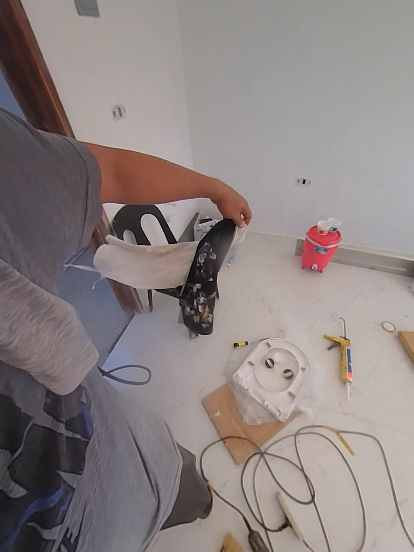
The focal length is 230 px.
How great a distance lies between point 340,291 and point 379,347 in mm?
465

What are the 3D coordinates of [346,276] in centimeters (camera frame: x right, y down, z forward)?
(114.2, 0.1, 187.8)

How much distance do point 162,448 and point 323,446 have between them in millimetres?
1028

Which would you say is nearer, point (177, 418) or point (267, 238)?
point (177, 418)

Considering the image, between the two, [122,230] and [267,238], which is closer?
[122,230]

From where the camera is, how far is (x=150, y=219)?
4.665 feet

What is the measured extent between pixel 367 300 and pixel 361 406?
2.659 feet

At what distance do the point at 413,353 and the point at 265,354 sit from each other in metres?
0.91

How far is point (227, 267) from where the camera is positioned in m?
1.93

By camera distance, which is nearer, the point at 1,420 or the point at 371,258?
the point at 1,420

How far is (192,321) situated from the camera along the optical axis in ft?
2.30

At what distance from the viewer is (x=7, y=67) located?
0.80m

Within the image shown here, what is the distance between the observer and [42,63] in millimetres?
773

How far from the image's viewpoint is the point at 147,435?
0.44 m

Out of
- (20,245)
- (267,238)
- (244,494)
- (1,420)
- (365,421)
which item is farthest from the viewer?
(267,238)

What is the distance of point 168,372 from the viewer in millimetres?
1404

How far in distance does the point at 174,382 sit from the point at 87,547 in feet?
3.84

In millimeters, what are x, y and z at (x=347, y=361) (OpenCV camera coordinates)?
(832, 506, 1365)

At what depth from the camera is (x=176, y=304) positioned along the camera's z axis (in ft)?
5.47

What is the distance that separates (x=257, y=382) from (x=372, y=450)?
1.913ft

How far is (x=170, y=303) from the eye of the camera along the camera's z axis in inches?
65.89

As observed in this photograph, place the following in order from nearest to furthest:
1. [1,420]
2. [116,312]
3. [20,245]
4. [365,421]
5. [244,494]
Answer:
[1,420]
[20,245]
[244,494]
[365,421]
[116,312]

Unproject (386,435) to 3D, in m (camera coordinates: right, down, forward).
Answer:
(0.867, 0.773, 1.113)
